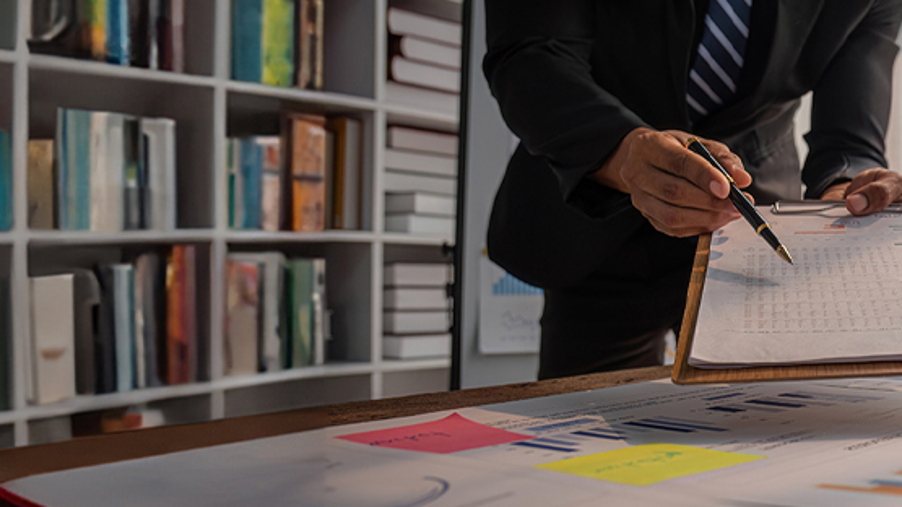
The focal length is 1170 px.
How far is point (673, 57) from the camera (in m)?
1.097
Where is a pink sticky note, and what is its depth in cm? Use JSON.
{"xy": [437, 437], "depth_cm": 59.8}
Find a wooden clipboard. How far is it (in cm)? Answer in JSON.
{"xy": [834, 369], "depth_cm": 65.6}
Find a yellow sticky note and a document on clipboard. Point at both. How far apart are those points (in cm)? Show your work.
Yellow sticky note: at (647, 462), depth: about 52.4 cm
Document on clipboard: at (860, 298), depth: about 73.2 cm
Offset in the image plane: about 15.9 cm
Depth offset = 73.2 - 52.4 = 20.8 cm
Total distance = sqrt(offset in the image plane^2 + depth offset^2) = sqrt(15.9^2 + 20.8^2) = 26.2 cm
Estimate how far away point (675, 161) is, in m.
0.802
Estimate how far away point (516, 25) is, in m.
1.049
